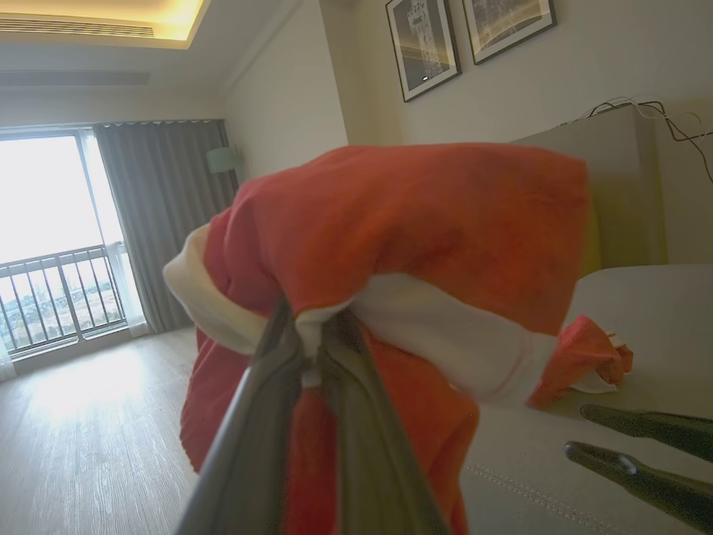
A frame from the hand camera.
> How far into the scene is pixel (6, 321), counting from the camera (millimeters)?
Roughly 2509 mm.
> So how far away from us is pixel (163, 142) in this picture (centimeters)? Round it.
Its depth is about 328 cm.
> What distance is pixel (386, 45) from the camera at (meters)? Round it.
Close to 2.14 m.
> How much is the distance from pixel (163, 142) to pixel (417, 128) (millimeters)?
Around 2492 mm, point to point.
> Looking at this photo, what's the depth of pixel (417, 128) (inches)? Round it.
Around 86 in.
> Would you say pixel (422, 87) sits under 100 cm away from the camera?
no
